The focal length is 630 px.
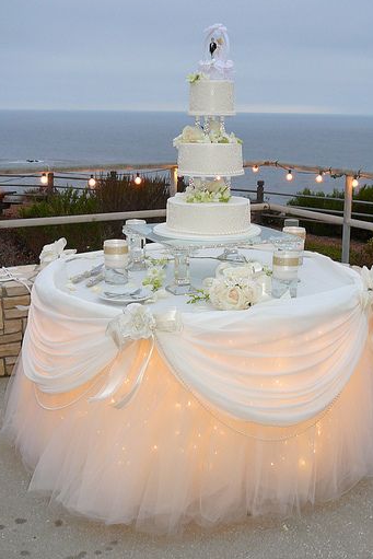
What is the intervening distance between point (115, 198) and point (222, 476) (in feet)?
15.2

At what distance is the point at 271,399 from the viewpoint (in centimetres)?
264

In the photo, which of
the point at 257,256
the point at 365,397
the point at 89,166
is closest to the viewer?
the point at 365,397

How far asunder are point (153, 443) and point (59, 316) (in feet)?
2.37

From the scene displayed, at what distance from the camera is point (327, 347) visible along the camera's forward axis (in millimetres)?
2785

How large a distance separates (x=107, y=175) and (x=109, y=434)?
15.1ft

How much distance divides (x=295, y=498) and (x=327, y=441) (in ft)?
1.00

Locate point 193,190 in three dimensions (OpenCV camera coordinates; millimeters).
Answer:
(36, -484, 3452)

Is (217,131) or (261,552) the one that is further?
(217,131)

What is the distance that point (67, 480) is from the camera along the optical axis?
2.78 m

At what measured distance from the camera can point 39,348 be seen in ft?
10.0

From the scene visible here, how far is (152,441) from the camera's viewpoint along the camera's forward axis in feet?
8.66

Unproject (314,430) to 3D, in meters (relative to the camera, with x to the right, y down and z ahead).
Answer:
(0.58, 0.69, 2.86)

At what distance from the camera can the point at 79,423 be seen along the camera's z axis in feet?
9.18

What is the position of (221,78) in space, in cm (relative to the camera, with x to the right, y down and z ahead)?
(19, -107, 337)

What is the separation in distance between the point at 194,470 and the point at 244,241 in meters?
1.19

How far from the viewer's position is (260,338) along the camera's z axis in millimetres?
2620

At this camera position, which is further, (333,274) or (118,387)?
(333,274)

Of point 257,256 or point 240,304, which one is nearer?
point 240,304

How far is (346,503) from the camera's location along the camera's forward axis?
294cm

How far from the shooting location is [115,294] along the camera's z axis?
2.91m

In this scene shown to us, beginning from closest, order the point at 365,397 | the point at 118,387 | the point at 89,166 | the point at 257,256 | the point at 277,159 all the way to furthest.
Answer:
the point at 118,387, the point at 365,397, the point at 257,256, the point at 89,166, the point at 277,159

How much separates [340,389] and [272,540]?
0.71m
